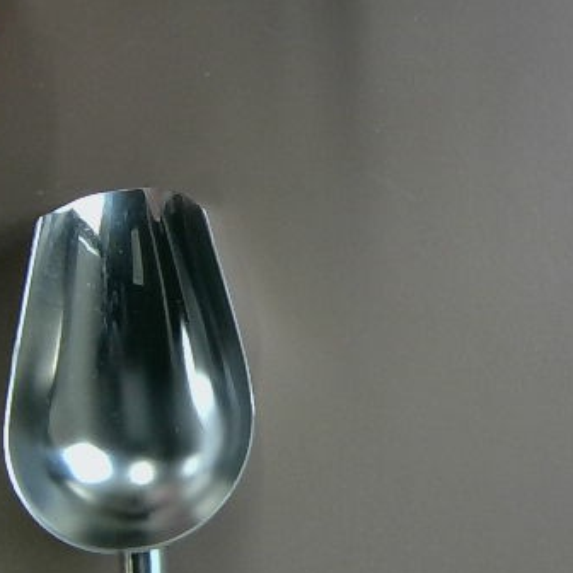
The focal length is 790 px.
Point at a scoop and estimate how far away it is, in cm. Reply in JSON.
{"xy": [132, 405], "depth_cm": 32.3}
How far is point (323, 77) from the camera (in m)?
0.352
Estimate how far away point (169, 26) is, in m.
0.347
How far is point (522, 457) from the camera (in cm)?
36.0
